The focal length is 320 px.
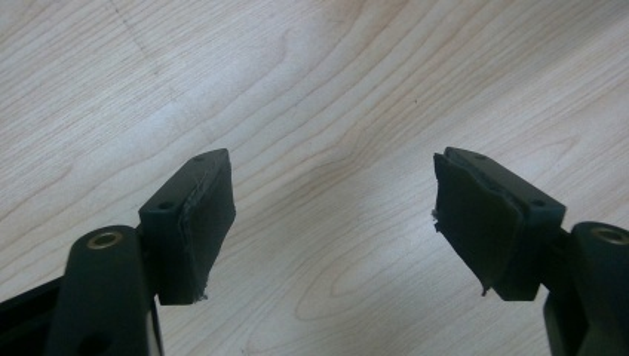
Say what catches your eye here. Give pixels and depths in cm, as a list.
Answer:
- desk (334, 89): 17.2 cm

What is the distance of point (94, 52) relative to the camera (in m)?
0.172

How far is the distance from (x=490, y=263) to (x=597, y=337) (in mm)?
31

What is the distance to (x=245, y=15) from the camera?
17.4 centimetres

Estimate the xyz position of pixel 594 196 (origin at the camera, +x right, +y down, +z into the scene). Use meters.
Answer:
(0.149, 0.010, 0.170)

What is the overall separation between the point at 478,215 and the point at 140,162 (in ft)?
0.526

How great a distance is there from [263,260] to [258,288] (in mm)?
15

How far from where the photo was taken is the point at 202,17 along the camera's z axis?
174 mm

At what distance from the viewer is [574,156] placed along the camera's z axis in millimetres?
171

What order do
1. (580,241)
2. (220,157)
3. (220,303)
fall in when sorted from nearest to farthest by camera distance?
(580,241) → (220,157) → (220,303)

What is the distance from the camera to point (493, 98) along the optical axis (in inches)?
6.78

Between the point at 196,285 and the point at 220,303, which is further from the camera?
the point at 220,303

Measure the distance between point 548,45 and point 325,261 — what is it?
0.168 metres

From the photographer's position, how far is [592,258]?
0.203ft

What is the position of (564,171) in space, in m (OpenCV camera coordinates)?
(0.133, -0.004, 0.170)

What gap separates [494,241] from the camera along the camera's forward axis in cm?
8.0

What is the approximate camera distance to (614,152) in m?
0.171

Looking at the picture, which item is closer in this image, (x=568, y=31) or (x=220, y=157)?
(x=220, y=157)
